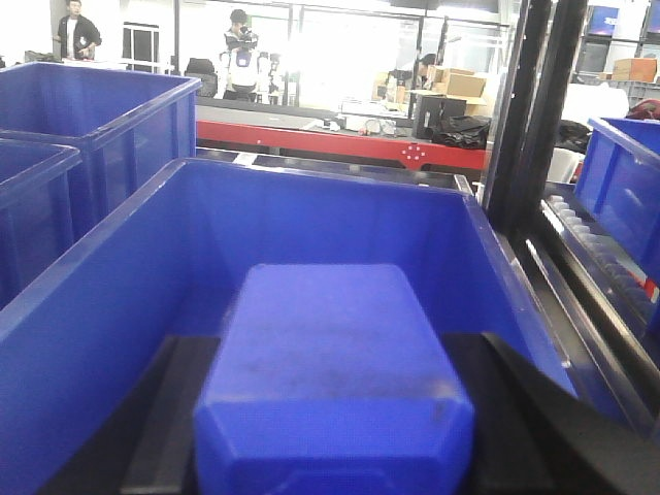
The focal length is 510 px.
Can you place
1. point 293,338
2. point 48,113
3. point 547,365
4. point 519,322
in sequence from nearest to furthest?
point 293,338 < point 547,365 < point 519,322 < point 48,113

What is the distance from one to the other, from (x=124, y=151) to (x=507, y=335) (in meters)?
0.59

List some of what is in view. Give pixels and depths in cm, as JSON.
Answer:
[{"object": "similar blue block", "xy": [330, 310], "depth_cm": 9.9}]

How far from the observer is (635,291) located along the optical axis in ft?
2.48

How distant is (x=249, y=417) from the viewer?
7.1 centimetres

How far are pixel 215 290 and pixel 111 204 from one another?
0.665 feet

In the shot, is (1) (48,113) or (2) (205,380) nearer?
(2) (205,380)

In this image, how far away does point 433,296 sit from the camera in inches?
25.90

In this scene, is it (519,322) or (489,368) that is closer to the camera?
(489,368)

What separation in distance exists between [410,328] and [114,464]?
0.172 ft

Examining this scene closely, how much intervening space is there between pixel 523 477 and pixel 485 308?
1.299ft

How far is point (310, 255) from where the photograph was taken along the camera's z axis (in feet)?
2.12

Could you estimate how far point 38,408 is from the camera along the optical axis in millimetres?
348

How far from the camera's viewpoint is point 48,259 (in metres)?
0.59

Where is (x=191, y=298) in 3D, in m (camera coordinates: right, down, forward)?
(-0.169, 0.084, 0.640)

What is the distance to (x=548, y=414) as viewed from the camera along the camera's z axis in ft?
0.26

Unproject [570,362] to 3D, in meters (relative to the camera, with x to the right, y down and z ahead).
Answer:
(0.303, 0.163, 0.636)

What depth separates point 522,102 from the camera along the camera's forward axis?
87.8 cm
